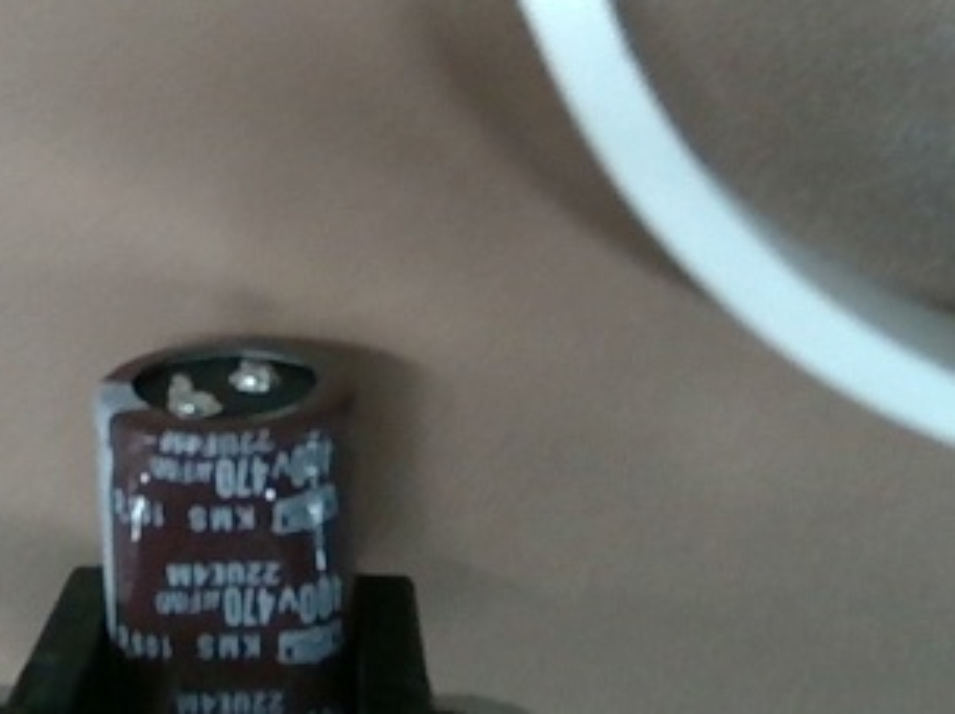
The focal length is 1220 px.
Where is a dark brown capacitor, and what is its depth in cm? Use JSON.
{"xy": [220, 637], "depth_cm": 13.4}
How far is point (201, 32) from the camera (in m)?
0.14
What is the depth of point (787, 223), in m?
0.14
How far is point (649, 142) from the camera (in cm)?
12.2
